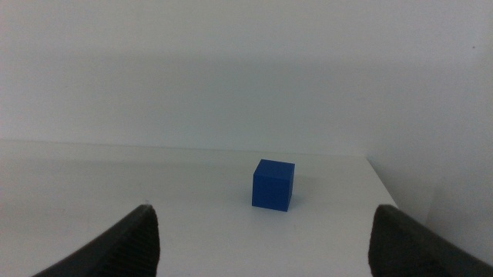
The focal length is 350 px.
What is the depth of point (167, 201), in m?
0.493
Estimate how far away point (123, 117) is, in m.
0.650
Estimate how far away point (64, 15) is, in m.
0.583
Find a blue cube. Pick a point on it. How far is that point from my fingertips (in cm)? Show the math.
Where the fingertips would meet: at (262, 234), depth ≈ 11.9 cm
Blue cube: at (274, 172), depth ≈ 46.9 cm
Forward = object depth − fingertip depth = 46.9 − 11.9 = 35.0 cm
Right of the fingertips ≈ 3.7 cm
Down from the fingertips ≈ 1.2 cm
Total distance = √(forward² + right² + down²) = √(35.0² + 3.7² + 1.2²) = 35.2 cm
